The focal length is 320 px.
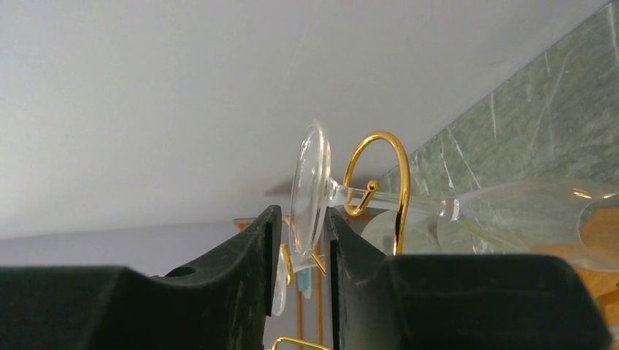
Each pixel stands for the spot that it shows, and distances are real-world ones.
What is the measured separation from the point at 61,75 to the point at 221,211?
1.668ft

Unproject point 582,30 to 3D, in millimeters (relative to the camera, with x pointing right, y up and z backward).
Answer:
(293, 157, -344)

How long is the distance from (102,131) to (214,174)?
204 millimetres

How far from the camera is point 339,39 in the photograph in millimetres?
321

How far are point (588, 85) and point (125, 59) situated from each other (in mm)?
482

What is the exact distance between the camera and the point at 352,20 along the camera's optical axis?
0.983 feet

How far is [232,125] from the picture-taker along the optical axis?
442 mm

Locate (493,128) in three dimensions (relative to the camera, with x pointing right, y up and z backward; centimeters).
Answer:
(25.3, 6.3, -44.5)

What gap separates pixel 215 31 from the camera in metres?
0.289

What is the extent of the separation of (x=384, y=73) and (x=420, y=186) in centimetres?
27.5

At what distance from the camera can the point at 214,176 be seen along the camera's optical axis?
23.25 inches

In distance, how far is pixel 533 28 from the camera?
346 millimetres

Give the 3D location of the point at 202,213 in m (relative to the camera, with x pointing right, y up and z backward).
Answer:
(-0.277, -0.098, -0.777)

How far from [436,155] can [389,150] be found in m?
0.085

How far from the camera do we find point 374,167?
0.660 metres

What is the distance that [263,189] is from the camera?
2.255ft

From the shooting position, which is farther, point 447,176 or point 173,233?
point 173,233

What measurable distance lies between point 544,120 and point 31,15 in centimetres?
52.6

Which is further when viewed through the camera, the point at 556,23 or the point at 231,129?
the point at 231,129

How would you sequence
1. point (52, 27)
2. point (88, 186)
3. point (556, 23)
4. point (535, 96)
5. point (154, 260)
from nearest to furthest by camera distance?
point (52, 27)
point (556, 23)
point (535, 96)
point (88, 186)
point (154, 260)

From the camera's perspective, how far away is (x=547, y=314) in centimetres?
3.3

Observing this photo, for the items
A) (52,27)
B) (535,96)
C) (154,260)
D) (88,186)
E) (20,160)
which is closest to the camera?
(52,27)

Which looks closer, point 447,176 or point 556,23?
point 556,23
